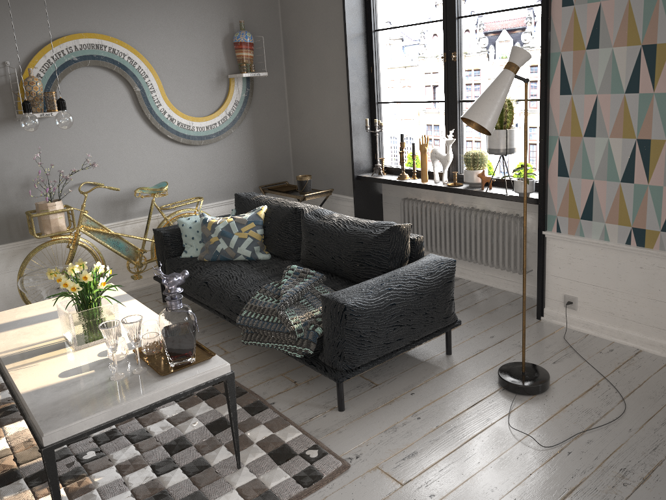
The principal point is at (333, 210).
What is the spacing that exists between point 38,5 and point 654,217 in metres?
4.26

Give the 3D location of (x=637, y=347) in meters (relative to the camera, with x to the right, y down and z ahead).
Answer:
(1.74, 0.78, 3.29)

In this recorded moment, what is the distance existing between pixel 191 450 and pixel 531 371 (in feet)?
5.72

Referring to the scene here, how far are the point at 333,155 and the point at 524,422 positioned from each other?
3.03m

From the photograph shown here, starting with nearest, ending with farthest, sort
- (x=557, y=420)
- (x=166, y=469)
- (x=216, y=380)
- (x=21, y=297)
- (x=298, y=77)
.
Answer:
1. (x=216, y=380)
2. (x=166, y=469)
3. (x=557, y=420)
4. (x=21, y=297)
5. (x=298, y=77)

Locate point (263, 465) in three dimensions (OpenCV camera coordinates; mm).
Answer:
(-298, 1092, 2472)

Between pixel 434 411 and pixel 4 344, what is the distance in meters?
2.06

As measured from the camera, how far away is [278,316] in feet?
9.90

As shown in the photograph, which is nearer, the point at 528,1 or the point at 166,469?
the point at 166,469

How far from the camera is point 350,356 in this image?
2.79 m

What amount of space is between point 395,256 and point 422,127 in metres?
43.3

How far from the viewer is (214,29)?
5.01 meters

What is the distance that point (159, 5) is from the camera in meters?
4.68

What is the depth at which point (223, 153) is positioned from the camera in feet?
17.1

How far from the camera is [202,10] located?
4.92 metres

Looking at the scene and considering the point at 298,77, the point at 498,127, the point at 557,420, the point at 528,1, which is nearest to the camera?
the point at 557,420

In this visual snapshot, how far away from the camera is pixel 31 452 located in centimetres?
266

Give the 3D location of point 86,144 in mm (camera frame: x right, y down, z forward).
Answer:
(-1912, -510, 4469)

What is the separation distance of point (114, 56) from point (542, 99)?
3173 mm

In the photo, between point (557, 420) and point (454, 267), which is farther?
point (454, 267)

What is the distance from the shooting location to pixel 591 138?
3300mm

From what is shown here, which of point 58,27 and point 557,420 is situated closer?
point 557,420

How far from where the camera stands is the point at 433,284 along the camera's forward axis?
10.1ft
